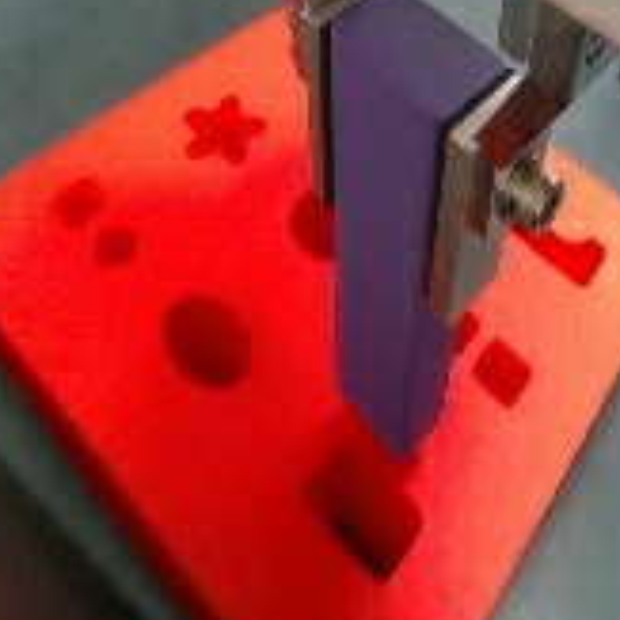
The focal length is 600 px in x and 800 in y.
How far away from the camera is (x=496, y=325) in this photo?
23.5 cm

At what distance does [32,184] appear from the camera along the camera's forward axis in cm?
26.2

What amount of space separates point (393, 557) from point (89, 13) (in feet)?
0.90

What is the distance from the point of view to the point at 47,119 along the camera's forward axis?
0.33m

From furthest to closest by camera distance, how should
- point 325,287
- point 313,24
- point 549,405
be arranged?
point 325,287 → point 549,405 → point 313,24

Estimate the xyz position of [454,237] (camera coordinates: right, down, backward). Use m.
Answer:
(0.031, -0.012, -0.128)

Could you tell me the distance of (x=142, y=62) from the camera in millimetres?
363

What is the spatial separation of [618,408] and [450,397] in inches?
4.60

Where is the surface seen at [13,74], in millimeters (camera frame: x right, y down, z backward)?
(-150, -89, -319)

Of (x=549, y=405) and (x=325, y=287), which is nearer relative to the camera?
(x=549, y=405)

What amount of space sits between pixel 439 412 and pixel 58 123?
248mm

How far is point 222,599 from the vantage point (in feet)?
0.59

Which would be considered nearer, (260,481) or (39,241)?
(260,481)

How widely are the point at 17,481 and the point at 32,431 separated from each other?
1.9cm

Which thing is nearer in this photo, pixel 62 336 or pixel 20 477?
pixel 62 336

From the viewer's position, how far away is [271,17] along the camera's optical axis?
33.5cm

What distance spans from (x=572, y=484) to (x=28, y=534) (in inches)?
8.84

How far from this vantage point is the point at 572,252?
10.43 inches

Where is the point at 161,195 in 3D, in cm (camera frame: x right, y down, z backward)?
(-6.3, -3.6, -26.2)

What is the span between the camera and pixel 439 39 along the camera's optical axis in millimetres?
129

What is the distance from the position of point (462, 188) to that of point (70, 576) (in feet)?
0.59

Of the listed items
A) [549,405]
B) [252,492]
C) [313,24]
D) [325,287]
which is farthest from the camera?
[325,287]

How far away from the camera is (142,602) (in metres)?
0.23
